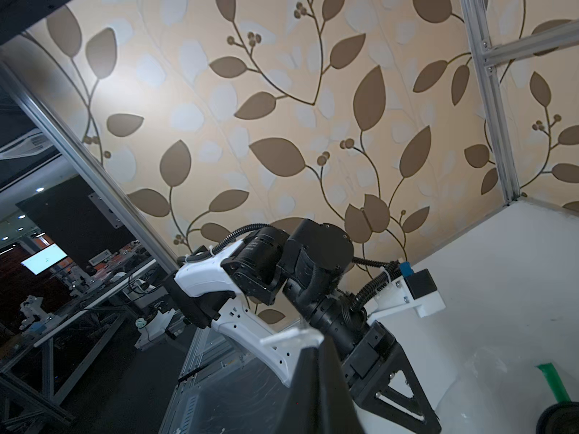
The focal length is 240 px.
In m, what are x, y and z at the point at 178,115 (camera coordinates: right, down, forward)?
(-0.278, -0.243, 0.653)

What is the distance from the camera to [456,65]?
630mm

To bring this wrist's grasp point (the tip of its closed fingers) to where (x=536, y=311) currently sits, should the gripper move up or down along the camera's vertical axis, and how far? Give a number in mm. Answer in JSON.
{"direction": "down", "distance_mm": 129}

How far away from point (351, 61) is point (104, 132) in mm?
654

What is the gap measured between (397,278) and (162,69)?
2.234 ft

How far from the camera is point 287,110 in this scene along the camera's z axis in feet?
2.15

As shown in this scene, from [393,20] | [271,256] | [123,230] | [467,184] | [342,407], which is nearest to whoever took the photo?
[342,407]

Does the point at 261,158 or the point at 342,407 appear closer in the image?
the point at 342,407

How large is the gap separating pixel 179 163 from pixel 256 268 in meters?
0.49

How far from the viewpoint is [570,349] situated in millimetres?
369

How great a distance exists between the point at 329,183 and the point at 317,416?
2.236ft

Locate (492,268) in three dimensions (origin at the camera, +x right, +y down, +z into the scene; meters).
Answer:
(0.516, 0.122, 0.564)

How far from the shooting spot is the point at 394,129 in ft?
2.23

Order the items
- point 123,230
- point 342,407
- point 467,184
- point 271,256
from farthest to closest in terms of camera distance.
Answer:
point 123,230 → point 467,184 → point 271,256 → point 342,407

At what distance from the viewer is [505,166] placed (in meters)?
0.70

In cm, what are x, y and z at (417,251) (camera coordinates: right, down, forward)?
(44.7, 11.2, 80.1)

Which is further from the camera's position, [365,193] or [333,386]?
[365,193]

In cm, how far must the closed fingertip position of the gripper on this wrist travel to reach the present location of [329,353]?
1.5

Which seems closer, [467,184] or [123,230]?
[467,184]

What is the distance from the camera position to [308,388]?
7.0 cm

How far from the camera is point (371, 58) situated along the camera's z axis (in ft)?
2.04

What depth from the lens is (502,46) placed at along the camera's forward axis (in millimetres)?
562

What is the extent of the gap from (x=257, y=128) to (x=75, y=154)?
17.43 inches

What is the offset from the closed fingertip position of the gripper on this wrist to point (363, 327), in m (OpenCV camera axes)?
(0.076, 0.071, 0.184)

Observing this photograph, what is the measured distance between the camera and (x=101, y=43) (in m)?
0.60

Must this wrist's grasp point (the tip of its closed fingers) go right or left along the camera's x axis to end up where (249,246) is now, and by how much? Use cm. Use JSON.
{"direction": "left", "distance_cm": 6.4}

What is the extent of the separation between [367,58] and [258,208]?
1.607 feet
